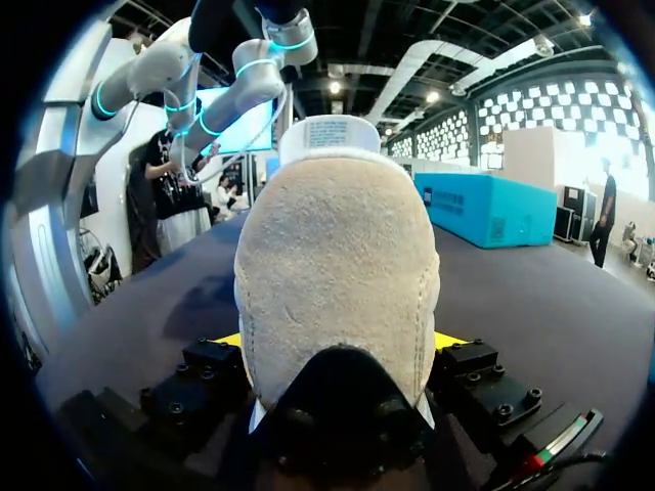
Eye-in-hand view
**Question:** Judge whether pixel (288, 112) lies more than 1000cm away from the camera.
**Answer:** Nope

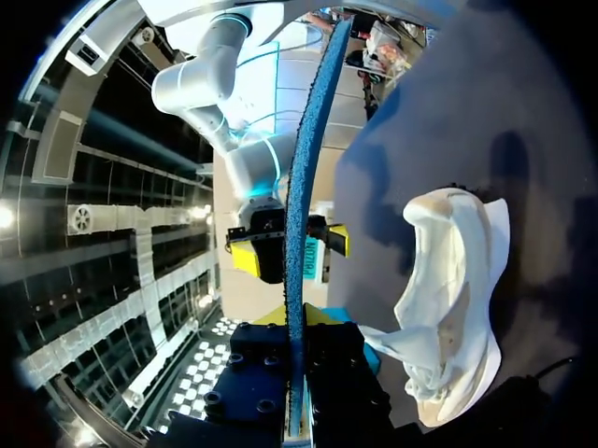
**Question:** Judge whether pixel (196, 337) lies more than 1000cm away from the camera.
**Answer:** Nope

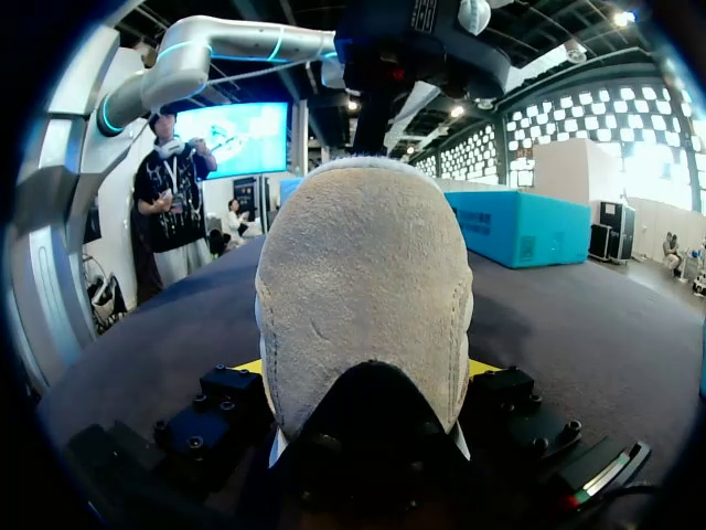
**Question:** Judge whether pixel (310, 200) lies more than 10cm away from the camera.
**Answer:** Nope

